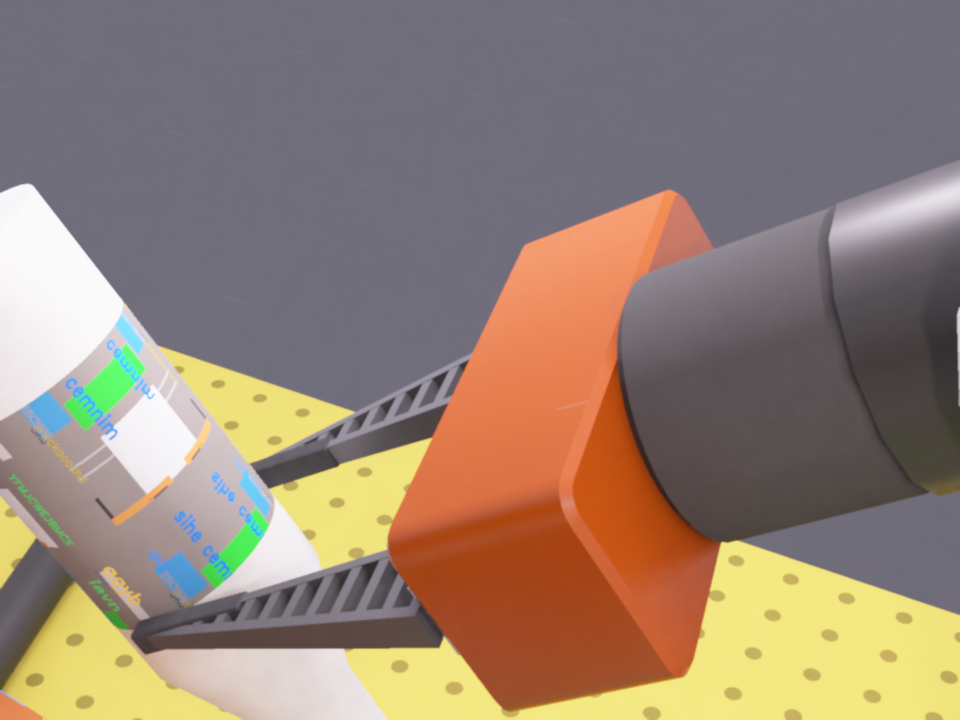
<question>What is the depth value of the spot at (359, 239)? Tell me briefly.</question>
<answer>About 2.20 m from the camera.</answer>
<question>Depth reading at the spot at (282, 192)? Tell me briefly.</question>
<answer>Roughly 2.30 m.</answer>
<question>Find the distance between the spot at (519, 138) and the spot at (359, 239). Tell me briefly.</question>
<answer>Looks like 0.39 m.</answer>
<question>distance from camera to the spot at (370, 167)? Tell me briefly.</question>
<answer>2.37 m from the camera.</answer>
